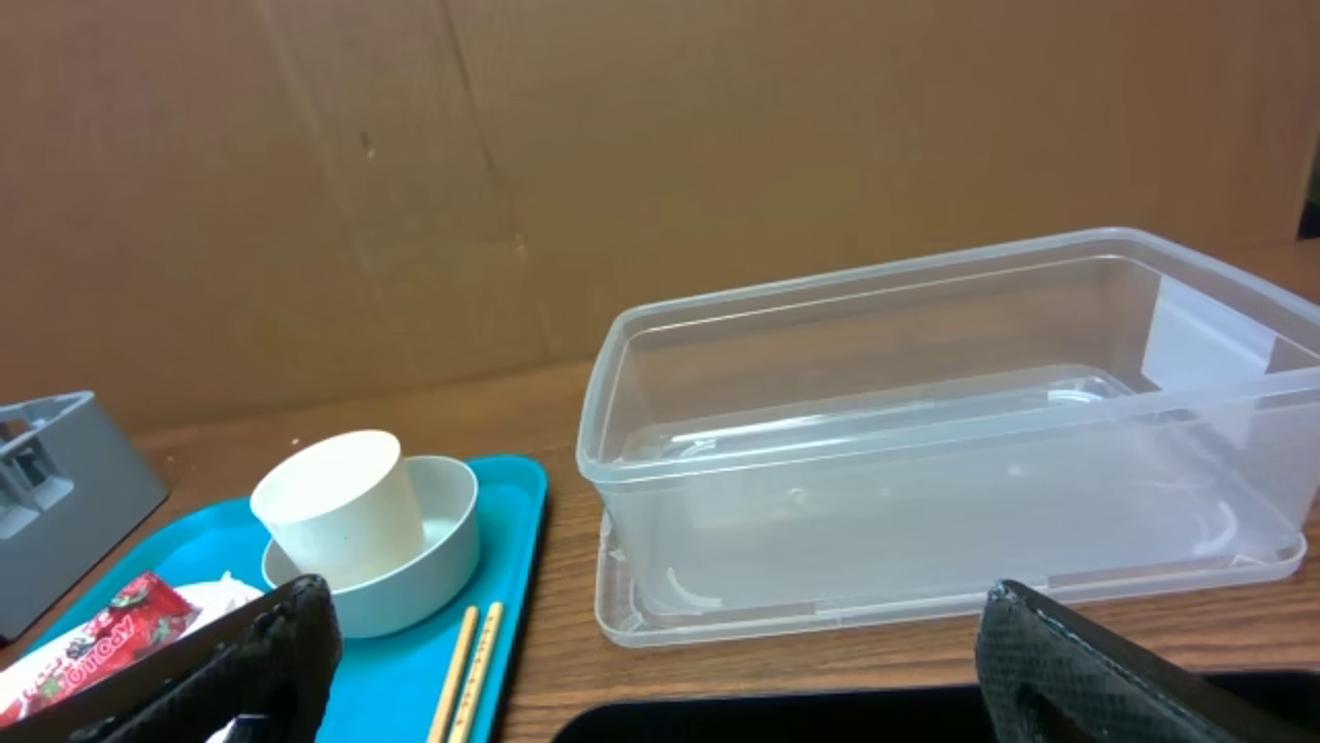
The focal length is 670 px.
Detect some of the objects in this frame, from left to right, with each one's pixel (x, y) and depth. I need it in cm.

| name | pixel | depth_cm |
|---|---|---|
| gray plastic caddy | [73, 486] | 48.6 |
| red snack package | [145, 616] | 34.1 |
| white paper cup | [345, 510] | 31.8 |
| blue tray | [388, 688] | 32.4 |
| white bowl | [446, 488] | 41.6 |
| wooden chopstick | [450, 690] | 31.0 |
| wooden chopstick | [475, 677] | 31.3 |
| clear plastic container | [1098, 413] | 25.3 |

